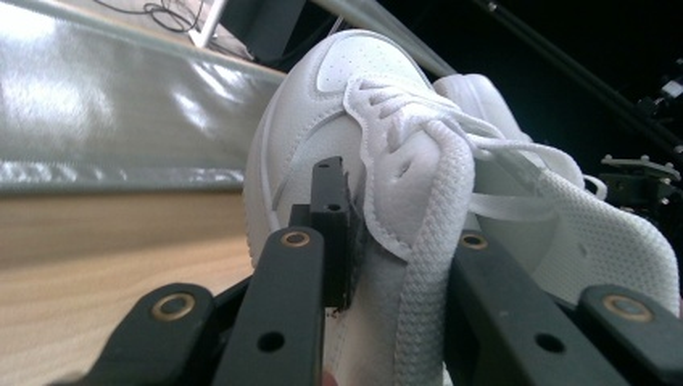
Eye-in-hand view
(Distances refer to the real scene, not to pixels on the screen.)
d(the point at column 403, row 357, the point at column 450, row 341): 1cm
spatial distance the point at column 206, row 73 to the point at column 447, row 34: 119cm
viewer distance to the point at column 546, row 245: 10cm
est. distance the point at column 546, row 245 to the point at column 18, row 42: 43cm
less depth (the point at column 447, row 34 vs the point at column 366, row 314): The point at column 366, row 314
